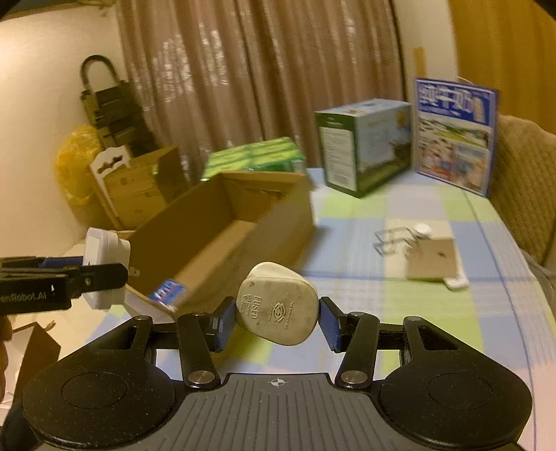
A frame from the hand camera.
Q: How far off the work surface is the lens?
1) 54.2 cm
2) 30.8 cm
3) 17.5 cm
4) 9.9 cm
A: 2
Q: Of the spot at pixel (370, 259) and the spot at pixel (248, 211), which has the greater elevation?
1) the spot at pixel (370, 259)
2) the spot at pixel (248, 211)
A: 2
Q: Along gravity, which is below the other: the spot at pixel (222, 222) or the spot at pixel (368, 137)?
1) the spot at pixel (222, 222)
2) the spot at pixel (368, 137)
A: 1
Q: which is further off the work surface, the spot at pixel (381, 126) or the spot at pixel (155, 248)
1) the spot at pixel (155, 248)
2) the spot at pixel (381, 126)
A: 2
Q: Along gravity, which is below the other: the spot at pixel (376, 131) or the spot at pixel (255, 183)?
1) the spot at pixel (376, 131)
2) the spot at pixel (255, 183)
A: 2
